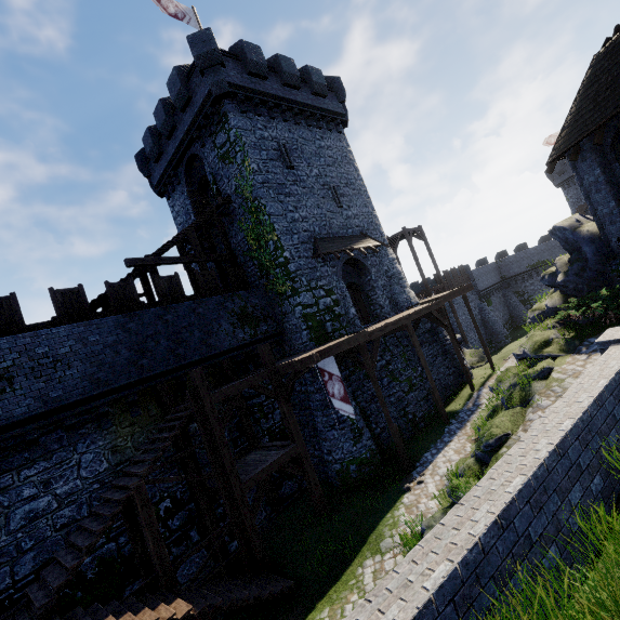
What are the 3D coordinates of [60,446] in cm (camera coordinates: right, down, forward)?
(-808, 440, 1145)

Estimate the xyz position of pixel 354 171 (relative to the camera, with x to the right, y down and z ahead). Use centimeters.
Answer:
(309, -964, 2382)

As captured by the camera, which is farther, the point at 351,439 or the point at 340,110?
the point at 340,110

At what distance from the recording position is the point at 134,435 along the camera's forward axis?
42.6ft

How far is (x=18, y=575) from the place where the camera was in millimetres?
10032

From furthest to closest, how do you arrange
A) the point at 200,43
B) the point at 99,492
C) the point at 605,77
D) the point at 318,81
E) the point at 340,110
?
1. the point at 340,110
2. the point at 318,81
3. the point at 200,43
4. the point at 605,77
5. the point at 99,492

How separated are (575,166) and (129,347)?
811 inches

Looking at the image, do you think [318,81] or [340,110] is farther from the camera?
[340,110]

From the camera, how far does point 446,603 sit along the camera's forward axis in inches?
119

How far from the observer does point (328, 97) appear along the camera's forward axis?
77.0 feet

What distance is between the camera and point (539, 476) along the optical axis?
13.3ft

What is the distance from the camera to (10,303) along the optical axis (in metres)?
12.1

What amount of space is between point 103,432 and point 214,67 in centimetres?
1762

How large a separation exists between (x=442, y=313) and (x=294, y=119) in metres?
14.8

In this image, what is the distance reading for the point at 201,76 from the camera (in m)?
17.9

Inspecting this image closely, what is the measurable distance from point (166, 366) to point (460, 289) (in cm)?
1819

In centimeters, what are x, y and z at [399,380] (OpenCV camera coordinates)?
(498, 388, 1916)

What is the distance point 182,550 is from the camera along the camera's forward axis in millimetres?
12963

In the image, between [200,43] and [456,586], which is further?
[200,43]

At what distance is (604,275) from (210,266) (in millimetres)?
21215

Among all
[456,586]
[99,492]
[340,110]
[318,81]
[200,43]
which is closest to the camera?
[456,586]

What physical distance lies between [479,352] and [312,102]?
2292 centimetres

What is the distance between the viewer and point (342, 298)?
1938cm
